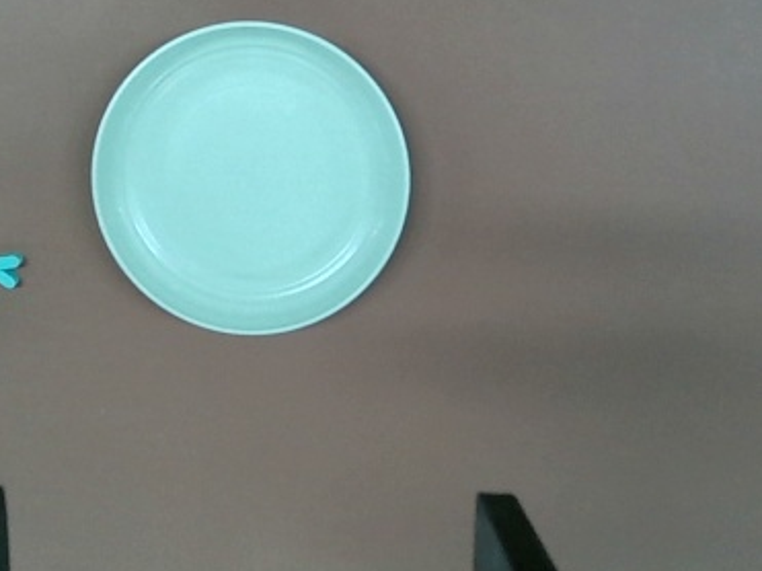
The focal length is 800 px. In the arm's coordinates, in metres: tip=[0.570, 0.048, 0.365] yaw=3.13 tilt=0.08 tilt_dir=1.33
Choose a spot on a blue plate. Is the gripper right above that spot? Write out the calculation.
Blue plate: pixel (251, 167)
Where the gripper would land: (288, 204)
Error right in the picture ~ -0.024 m
Error up in the picture ~ 0.025 m
Picture right, in the arm's axes = (cos(yaw), sin(yaw)) = (cos(3.13), sin(3.13)) = (-1.000, 0.012)
Picture up, in the arm's axes = (-sin(yaw), cos(yaw)) = (-0.012, -1.000)
Move = error right * picture right + error up * picture up = -0.024 * (-1.000, 0.012) + 0.025 * (-0.012, -1.000) = (0.024, -0.025) m
New position = tip + move = (0.570, 0.048) + (0.024, -0.025) = (0.594, 0.023) m
Distance to move = sqrt(0.024**2 + (-0.025)**2) = 0.035 m
Lined up (within 0.02 m)? 0.035 >= 0.02, so no
